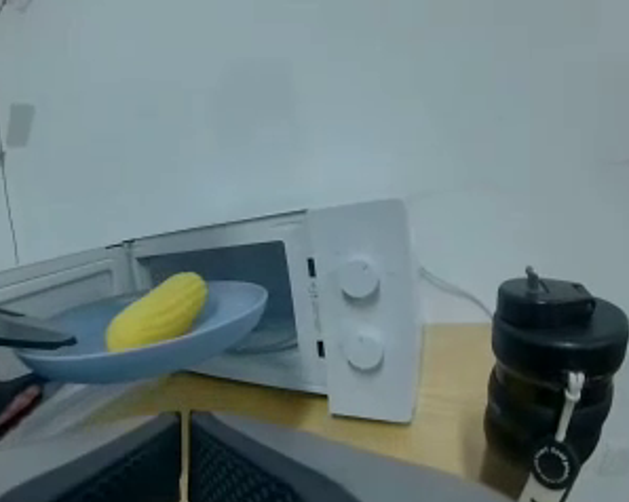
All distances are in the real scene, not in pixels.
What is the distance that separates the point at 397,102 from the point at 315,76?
0.535ft

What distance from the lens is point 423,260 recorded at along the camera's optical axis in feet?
2.029

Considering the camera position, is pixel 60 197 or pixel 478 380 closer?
pixel 478 380

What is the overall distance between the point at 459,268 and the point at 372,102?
33.2 cm

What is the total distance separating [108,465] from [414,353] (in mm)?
313

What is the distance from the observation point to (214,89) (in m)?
0.666

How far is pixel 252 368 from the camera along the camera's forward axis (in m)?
0.426

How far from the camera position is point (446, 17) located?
514mm

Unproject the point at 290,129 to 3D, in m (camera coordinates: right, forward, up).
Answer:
(-0.040, 0.639, 0.245)

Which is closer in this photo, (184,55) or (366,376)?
(366,376)

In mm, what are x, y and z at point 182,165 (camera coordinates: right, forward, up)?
(-313, 729, 217)

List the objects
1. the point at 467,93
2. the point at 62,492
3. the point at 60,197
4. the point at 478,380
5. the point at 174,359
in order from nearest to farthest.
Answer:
the point at 62,492
the point at 174,359
the point at 478,380
the point at 467,93
the point at 60,197

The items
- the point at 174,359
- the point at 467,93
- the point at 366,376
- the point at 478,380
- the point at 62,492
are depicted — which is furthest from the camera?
the point at 467,93

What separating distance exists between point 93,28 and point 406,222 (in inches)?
42.69

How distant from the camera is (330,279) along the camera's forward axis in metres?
0.340

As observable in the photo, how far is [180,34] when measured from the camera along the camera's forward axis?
25.90 inches

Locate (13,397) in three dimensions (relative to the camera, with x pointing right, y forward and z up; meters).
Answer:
(-0.214, 0.153, -0.116)

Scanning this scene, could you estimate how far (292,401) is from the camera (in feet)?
1.342

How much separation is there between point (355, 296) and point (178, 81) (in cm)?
68.8

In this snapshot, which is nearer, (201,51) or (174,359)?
(174,359)

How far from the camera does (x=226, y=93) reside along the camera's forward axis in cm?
66.0

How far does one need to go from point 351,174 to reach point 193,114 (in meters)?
0.397

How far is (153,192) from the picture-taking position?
0.772 meters
